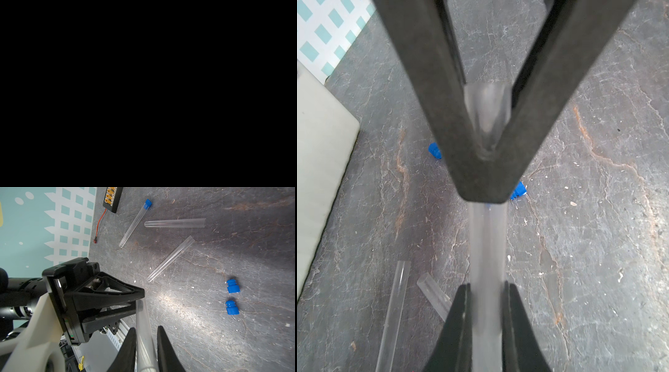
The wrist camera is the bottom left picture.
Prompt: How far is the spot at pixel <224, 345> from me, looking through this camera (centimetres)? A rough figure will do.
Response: roughly 19 cm

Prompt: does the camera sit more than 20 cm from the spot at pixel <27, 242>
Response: yes

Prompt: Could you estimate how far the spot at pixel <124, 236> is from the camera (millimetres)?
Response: roughly 351 mm

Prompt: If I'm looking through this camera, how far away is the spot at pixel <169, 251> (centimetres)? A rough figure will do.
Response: roughly 25 cm

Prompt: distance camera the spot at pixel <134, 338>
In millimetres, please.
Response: roughly 78 mm

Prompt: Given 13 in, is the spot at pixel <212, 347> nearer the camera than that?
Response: yes

